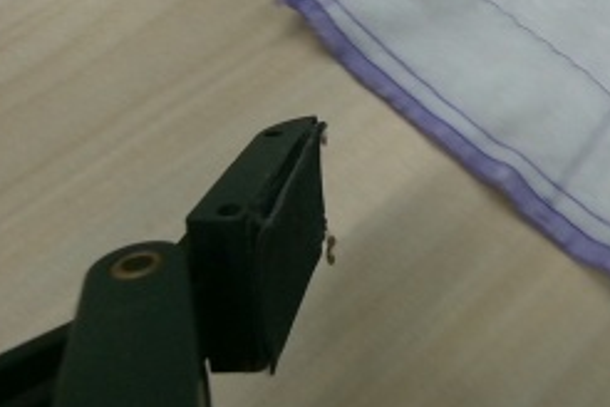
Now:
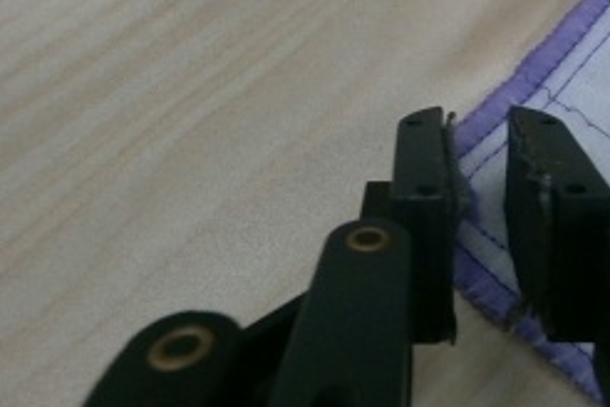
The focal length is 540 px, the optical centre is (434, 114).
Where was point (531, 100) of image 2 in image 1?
out of view
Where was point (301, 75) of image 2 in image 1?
out of view
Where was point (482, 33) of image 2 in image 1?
out of view
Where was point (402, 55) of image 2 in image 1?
out of view
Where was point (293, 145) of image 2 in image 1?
out of view
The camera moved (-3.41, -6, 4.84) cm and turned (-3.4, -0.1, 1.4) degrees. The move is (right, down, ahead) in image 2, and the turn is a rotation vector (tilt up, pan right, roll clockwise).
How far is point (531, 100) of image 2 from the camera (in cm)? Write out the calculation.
Match in image 1: out of view, so can't triangulate
Estimated depth: about 12.3 cm
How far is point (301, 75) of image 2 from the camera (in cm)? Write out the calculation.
Match in image 1: out of view, so can't triangulate
Estimated depth: about 12.2 cm
